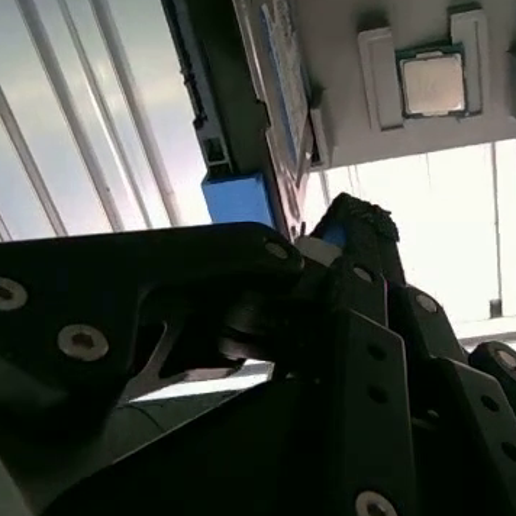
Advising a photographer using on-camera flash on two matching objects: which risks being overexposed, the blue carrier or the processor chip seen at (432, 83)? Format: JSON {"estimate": "the blue carrier"}
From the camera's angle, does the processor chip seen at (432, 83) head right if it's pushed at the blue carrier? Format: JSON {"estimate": "no"}
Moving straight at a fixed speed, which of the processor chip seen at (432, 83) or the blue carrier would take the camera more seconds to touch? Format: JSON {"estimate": "the processor chip"}
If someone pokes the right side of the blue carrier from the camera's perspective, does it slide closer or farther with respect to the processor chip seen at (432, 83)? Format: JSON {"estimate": "farther"}
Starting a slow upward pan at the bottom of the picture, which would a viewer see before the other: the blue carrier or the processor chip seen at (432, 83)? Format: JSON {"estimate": "the blue carrier"}
